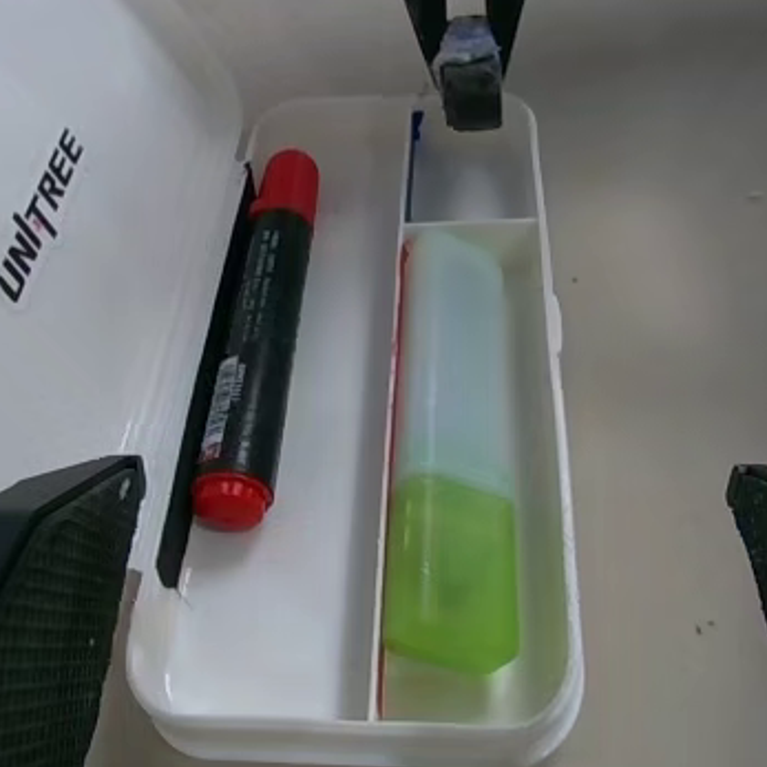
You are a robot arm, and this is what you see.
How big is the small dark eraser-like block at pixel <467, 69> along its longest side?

roughly 0.029 metres

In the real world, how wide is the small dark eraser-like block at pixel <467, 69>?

roughly 0.017 metres

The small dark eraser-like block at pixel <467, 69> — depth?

roughly 0.228 metres

